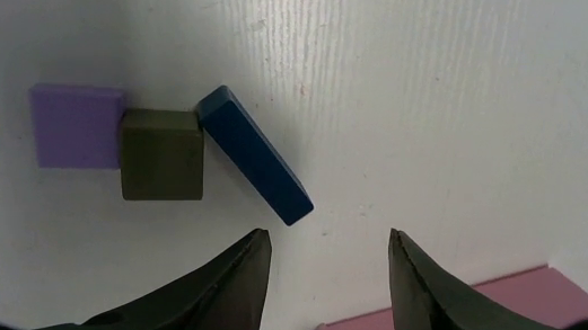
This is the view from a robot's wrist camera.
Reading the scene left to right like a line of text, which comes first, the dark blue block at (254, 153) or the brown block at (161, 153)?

the brown block

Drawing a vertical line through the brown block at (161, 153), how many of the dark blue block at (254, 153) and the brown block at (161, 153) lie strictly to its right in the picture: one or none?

one

